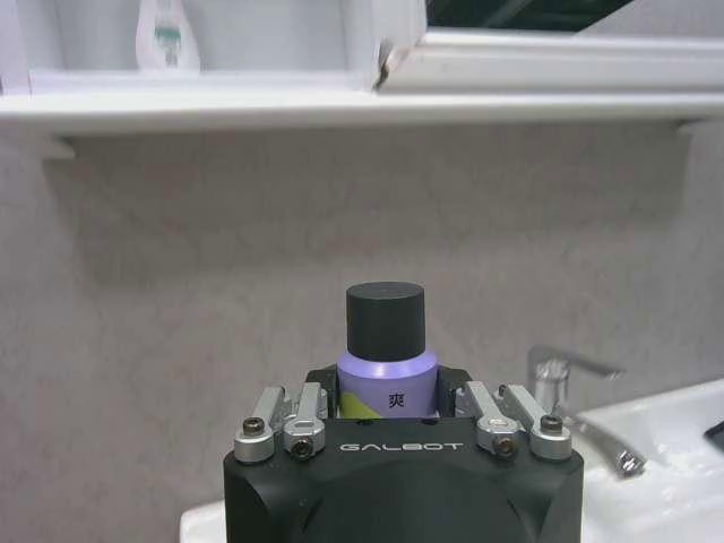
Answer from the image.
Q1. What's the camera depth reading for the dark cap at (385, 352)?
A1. 18.4 cm

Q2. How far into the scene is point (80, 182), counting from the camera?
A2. 40.7 cm

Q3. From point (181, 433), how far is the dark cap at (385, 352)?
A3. 35.3 cm

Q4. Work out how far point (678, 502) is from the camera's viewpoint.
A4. 50.4 cm

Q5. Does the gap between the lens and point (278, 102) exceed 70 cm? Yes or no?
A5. no

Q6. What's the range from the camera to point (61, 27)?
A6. 39.2 cm

